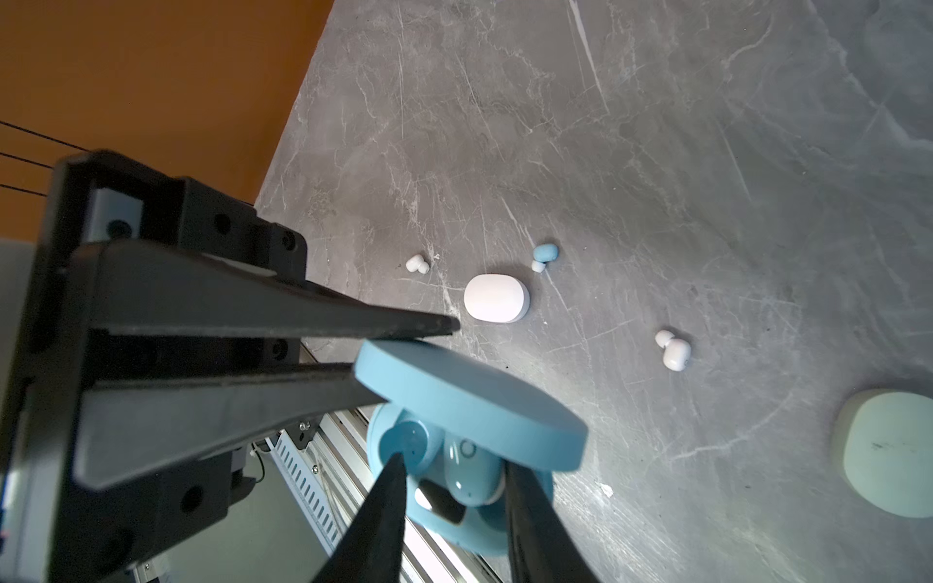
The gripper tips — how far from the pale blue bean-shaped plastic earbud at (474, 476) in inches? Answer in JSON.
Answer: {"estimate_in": 0.5}
